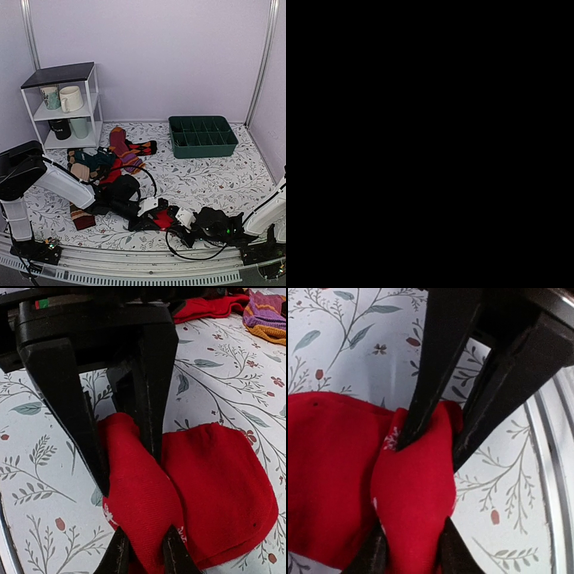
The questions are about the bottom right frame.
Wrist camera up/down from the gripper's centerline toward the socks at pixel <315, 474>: up
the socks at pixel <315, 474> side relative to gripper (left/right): left
